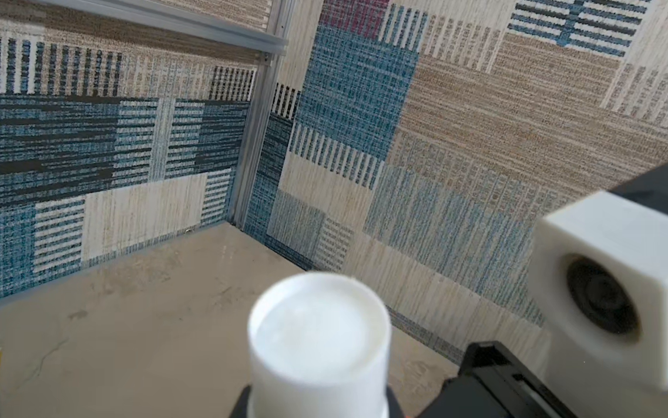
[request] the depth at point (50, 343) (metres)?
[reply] 0.472 metres
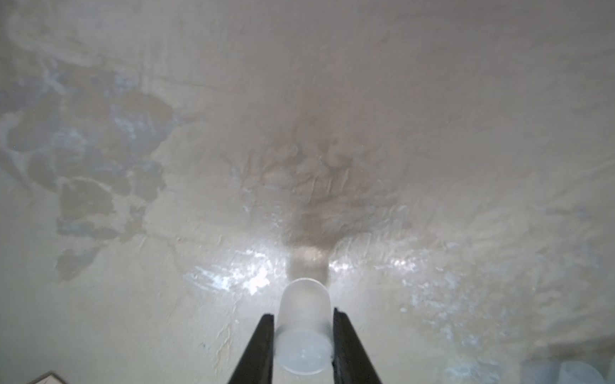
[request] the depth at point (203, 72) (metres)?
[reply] 0.096 metres
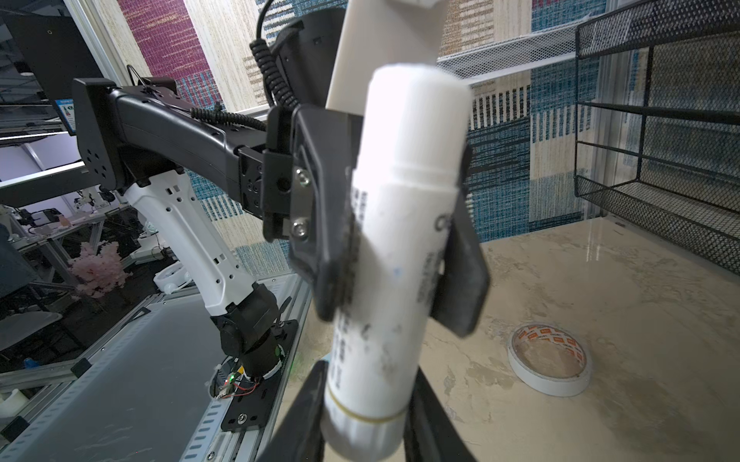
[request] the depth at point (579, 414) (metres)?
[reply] 0.293 metres
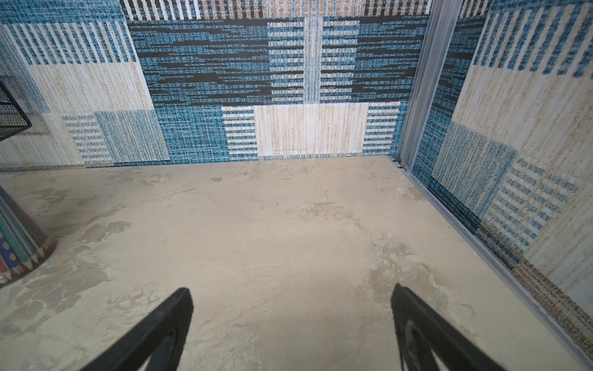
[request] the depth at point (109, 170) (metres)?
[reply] 0.442 metres
